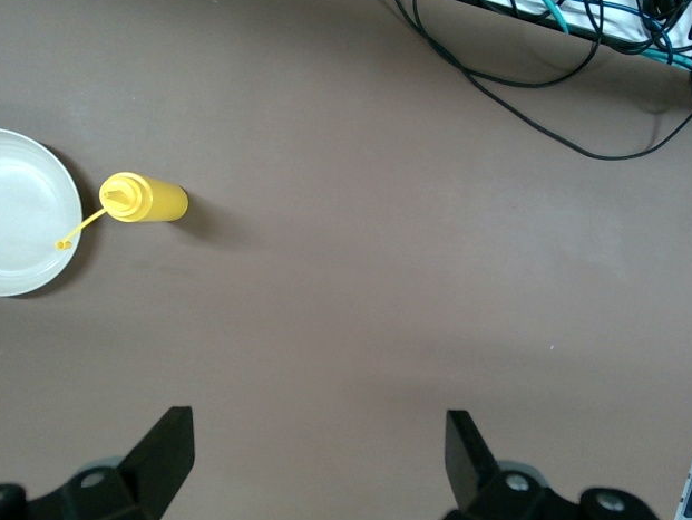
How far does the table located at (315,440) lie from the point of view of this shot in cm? About 59.4cm
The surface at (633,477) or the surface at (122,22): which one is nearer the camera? The surface at (122,22)
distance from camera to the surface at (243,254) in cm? About 56.2cm
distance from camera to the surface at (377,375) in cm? About 59.2cm
